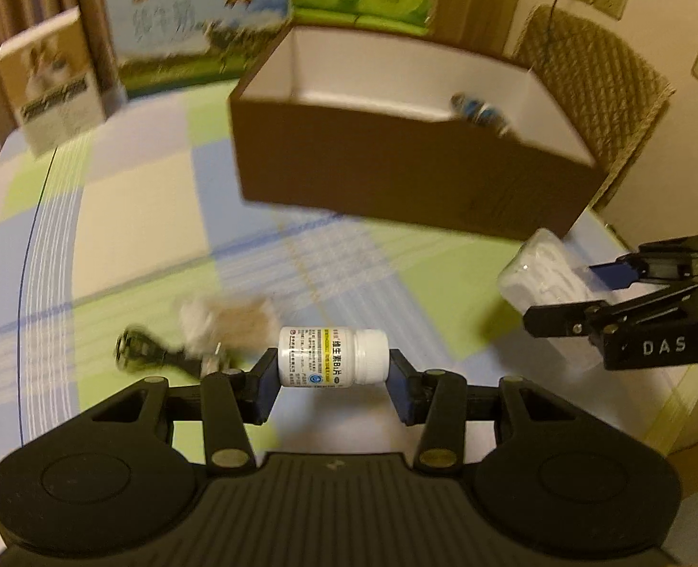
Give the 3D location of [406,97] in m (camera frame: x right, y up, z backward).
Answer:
(0.085, 0.267, -0.460)

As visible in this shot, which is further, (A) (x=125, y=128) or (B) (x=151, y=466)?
(A) (x=125, y=128)

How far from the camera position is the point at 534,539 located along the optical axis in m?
0.038

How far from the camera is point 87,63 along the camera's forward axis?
0.318m

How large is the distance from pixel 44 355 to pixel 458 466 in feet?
1.098

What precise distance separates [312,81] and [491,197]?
1.042 ft

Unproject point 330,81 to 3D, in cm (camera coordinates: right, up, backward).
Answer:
(-2.4, 28.8, -44.9)

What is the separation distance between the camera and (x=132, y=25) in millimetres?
339

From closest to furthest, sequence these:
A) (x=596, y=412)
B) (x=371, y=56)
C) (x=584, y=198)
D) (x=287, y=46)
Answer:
1. (x=596, y=412)
2. (x=584, y=198)
3. (x=287, y=46)
4. (x=371, y=56)

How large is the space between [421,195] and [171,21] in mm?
439

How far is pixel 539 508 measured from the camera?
0.144 feet

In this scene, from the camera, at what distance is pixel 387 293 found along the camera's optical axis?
300 mm

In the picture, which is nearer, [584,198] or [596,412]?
[596,412]

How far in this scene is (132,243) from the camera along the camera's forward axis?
299 millimetres

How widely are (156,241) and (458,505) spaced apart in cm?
33.3

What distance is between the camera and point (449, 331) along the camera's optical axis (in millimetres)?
284

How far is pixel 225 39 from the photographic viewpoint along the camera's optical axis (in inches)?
16.45

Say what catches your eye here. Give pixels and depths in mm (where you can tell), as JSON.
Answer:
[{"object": "open brown box", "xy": [406, 168], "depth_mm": 285}, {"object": "black cord", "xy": [153, 351]}, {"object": "white pill bottle", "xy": [332, 356], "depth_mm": 142}, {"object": "checked tablecloth", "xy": [153, 215], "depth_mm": 320}, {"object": "milk carton", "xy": [197, 24], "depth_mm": 381}]
